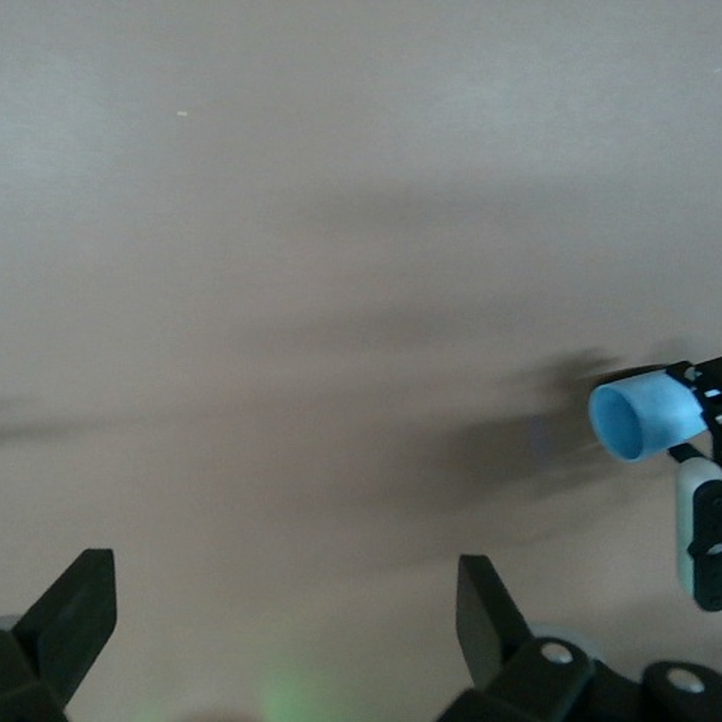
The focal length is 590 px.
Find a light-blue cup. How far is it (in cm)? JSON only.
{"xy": [644, 414], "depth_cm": 50.0}
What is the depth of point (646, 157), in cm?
51.2
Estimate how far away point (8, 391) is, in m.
0.477
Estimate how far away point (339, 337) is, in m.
0.513
